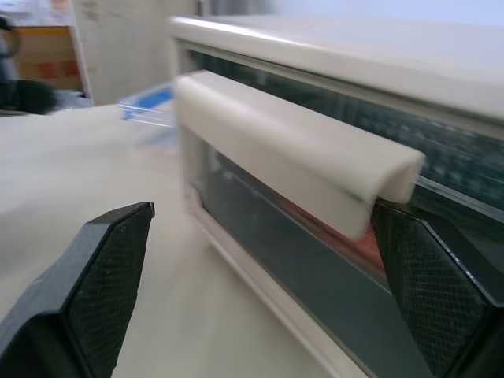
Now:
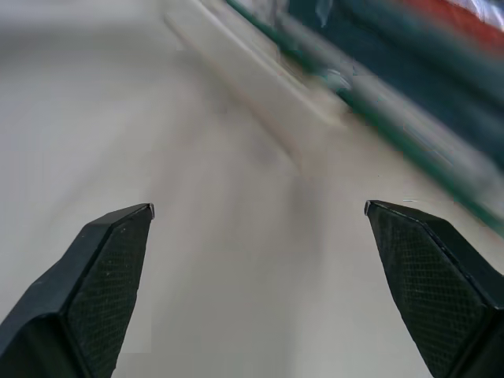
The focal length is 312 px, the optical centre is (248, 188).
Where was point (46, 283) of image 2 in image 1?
on the gripper
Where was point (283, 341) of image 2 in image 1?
out of view
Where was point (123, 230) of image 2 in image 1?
on the gripper
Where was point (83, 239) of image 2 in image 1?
on the gripper
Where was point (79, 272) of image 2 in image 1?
on the gripper
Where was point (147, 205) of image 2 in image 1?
on the gripper
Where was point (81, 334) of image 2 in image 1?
on the gripper
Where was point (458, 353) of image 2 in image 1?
on the gripper
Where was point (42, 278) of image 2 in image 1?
on the gripper
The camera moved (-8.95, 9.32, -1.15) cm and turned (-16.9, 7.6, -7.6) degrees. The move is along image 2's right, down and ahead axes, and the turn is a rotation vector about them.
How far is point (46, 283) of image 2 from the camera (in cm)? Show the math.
Same point in image 1: it moves with the camera, so can't triangulate
Depth ≈ 5.9 cm
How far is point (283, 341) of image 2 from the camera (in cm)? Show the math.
Same point in image 1: out of view, so can't triangulate
Depth ≈ 13.6 cm
